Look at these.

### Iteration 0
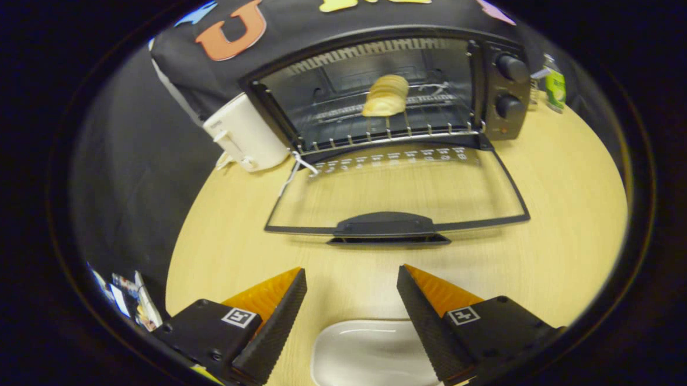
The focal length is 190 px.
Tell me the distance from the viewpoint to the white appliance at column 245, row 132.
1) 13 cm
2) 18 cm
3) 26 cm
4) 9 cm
3) 26 cm

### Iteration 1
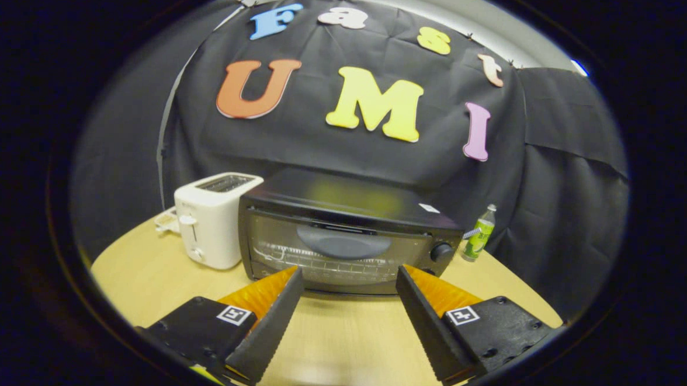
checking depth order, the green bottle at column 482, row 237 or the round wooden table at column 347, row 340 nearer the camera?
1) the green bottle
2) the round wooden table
2) the round wooden table
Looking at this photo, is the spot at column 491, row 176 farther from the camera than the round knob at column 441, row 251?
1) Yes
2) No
1) Yes
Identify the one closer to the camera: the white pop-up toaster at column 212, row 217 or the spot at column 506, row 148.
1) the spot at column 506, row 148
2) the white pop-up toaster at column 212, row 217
2) the white pop-up toaster at column 212, row 217
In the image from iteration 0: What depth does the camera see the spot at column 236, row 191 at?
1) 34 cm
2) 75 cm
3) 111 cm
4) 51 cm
1) 34 cm
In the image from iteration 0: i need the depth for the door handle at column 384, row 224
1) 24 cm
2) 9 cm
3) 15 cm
3) 15 cm
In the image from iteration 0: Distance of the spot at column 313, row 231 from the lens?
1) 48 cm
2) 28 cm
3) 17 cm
3) 17 cm
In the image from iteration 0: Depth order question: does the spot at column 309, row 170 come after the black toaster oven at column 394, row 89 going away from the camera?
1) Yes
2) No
1) Yes
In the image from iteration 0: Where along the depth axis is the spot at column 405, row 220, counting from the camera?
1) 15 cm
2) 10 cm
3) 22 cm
1) 15 cm
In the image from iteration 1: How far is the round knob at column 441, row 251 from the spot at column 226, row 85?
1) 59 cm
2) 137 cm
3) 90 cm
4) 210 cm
3) 90 cm
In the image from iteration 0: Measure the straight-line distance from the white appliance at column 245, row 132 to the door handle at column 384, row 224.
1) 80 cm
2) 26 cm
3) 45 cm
2) 26 cm
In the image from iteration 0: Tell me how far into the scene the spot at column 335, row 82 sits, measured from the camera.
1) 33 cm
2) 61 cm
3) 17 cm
1) 33 cm
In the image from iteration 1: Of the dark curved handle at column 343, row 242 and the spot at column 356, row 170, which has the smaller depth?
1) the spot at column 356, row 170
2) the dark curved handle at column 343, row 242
2) the dark curved handle at column 343, row 242
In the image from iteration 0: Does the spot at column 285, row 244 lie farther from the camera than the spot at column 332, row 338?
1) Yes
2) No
1) Yes
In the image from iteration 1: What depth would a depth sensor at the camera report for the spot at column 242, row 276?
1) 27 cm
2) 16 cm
1) 27 cm
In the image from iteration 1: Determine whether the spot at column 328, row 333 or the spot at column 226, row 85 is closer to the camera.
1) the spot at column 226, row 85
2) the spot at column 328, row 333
2) the spot at column 328, row 333
